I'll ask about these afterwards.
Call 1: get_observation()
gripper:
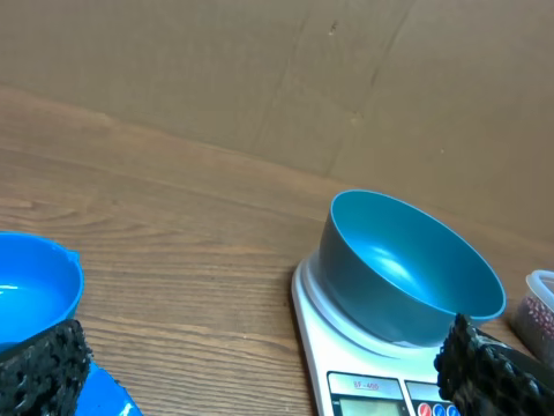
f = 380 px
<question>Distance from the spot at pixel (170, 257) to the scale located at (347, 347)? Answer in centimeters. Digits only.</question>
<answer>18.0</answer>
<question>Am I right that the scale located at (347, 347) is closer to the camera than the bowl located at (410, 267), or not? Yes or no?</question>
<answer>yes</answer>
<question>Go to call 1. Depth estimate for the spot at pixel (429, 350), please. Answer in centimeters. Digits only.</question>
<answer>32.1</answer>
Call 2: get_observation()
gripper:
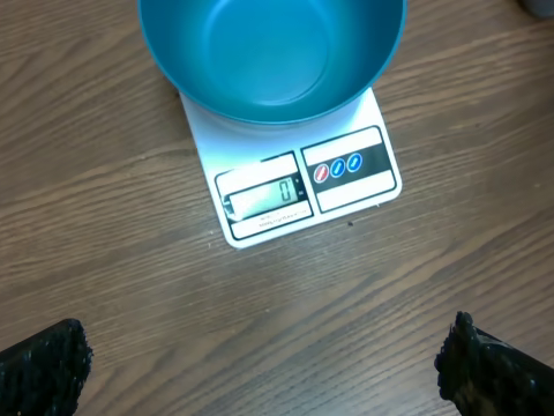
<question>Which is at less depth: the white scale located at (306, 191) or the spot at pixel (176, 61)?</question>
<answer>spot at pixel (176, 61)</answer>
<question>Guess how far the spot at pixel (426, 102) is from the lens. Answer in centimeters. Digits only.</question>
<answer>33.4</answer>
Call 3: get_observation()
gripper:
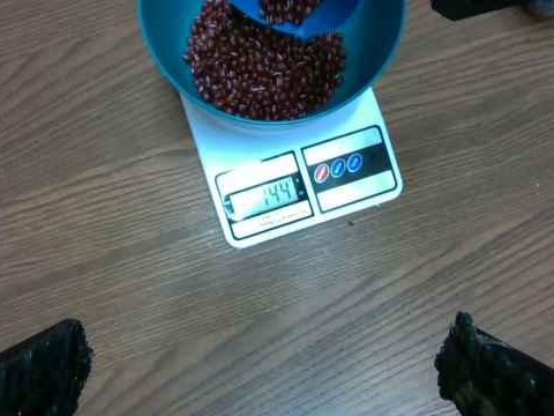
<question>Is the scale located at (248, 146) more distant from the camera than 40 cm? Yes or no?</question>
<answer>no</answer>
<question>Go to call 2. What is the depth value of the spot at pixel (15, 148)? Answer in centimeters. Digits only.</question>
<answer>31.8</answer>
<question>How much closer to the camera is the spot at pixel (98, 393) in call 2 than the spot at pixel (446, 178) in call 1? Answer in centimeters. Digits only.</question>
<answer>44.1</answer>
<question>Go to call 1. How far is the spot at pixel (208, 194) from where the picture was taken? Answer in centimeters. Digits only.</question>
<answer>47.3</answer>
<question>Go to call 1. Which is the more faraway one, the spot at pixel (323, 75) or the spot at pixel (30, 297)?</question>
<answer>spot at pixel (323, 75)</answer>
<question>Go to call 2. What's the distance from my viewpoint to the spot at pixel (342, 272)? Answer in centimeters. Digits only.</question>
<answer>31.6</answer>
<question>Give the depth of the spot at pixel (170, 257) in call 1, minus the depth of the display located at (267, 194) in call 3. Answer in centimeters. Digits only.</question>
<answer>5.2</answer>
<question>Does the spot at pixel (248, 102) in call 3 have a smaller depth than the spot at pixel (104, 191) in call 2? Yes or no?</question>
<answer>yes</answer>
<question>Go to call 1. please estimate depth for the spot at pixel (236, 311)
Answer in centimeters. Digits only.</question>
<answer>32.9</answer>
